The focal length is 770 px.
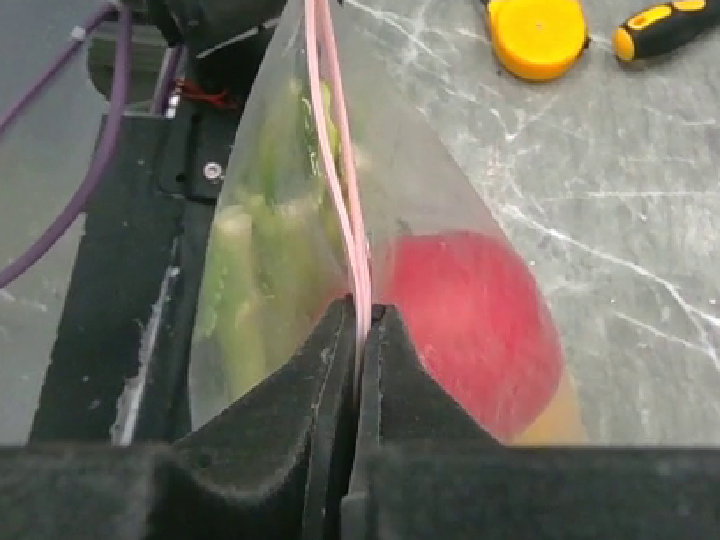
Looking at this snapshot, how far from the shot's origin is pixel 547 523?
0.105 feet

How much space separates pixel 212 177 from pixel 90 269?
0.290 feet

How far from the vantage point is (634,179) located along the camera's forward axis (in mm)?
457

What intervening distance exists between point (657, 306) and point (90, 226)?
33.5cm

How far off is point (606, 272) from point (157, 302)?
260 millimetres

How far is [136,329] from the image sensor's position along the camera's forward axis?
44.2cm

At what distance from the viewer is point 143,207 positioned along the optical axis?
1.516 ft

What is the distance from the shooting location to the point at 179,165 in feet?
1.520

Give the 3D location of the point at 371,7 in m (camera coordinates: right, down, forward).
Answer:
(0.008, -0.174, 0.498)

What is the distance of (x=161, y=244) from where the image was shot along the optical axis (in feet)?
1.493

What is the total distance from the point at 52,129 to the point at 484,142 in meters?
0.270

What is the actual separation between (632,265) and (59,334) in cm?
33.3

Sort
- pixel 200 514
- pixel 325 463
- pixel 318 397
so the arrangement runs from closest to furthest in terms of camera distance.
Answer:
pixel 200 514 < pixel 325 463 < pixel 318 397

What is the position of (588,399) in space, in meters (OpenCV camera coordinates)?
(0.127, 0.072, 0.424)

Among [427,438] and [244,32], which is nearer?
[427,438]

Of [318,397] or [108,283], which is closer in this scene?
[318,397]

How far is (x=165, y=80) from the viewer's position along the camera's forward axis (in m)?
0.482

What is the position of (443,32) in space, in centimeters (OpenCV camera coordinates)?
(5.5, -15.5, 49.0)

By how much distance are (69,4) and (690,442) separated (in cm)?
46.9

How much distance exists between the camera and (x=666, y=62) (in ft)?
1.562

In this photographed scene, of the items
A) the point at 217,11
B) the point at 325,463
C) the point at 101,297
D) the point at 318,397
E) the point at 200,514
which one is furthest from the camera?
the point at 101,297

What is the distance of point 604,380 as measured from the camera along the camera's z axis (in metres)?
0.427

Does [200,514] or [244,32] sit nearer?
[200,514]
